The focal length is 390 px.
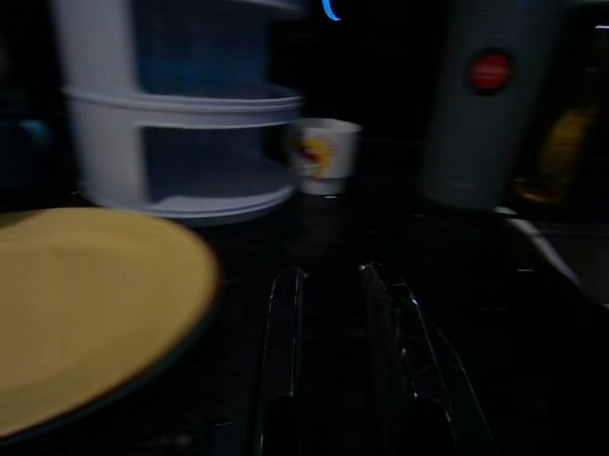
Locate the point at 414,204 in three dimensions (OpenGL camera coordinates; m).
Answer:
(0.129, 0.026, -0.476)

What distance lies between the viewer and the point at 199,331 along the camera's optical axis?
212 mm

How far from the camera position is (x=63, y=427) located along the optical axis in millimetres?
168

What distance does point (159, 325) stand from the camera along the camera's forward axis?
0.683 feet

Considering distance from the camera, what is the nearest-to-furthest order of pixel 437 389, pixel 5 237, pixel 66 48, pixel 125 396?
pixel 437 389 < pixel 125 396 < pixel 5 237 < pixel 66 48

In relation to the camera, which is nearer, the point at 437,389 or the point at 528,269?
the point at 437,389

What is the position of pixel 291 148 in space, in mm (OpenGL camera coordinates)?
(-21, 94, -470)

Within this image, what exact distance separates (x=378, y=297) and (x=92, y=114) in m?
0.335

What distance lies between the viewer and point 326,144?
1.458 ft

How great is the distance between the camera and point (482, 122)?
0.425 metres

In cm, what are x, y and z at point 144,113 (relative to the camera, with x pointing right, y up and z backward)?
(-13.6, 9.3, -31.7)

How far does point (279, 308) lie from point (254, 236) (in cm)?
28.1

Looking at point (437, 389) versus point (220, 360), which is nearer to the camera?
point (437, 389)

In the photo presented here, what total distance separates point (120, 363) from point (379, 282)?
0.144 meters

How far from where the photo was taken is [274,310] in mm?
84

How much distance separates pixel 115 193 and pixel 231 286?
159mm

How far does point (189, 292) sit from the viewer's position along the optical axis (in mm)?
234

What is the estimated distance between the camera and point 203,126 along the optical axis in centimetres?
32.9

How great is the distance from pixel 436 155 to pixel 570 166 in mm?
203

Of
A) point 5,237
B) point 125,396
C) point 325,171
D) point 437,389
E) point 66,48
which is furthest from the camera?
point 325,171

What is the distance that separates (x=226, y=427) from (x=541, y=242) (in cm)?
46.0

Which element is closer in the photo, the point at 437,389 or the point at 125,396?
the point at 437,389

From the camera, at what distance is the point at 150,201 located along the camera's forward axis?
1.183 feet
